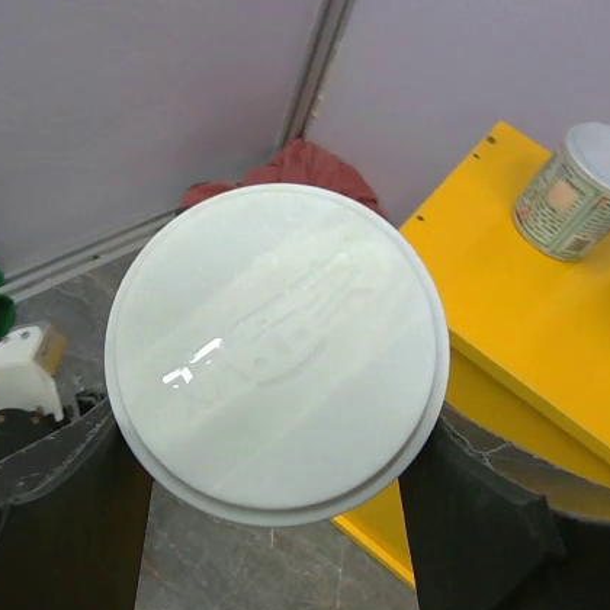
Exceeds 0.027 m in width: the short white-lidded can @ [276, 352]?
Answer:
Yes.
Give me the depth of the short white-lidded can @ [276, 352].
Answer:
About 0.106 m.
